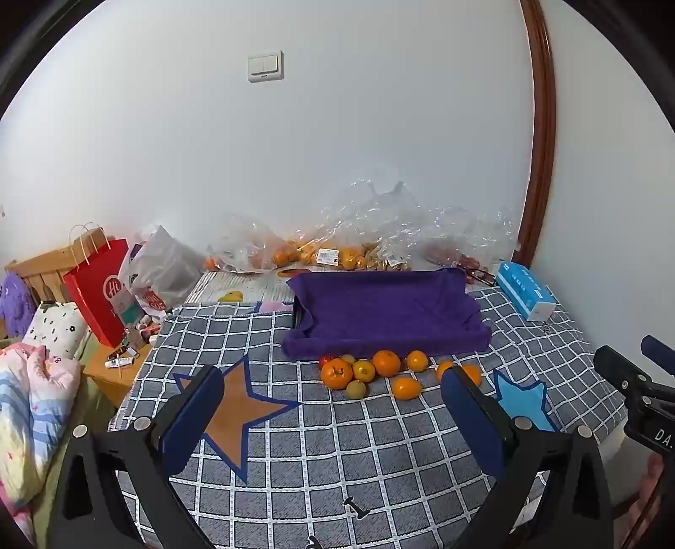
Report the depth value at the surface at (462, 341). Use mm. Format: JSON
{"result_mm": 382}
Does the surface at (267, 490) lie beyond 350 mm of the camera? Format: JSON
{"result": false}
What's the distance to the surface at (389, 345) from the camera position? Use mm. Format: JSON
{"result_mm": 374}
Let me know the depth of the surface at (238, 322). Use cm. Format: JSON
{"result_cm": 45.6}
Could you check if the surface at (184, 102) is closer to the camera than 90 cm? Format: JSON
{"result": true}
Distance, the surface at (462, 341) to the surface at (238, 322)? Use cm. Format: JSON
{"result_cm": 39.4}
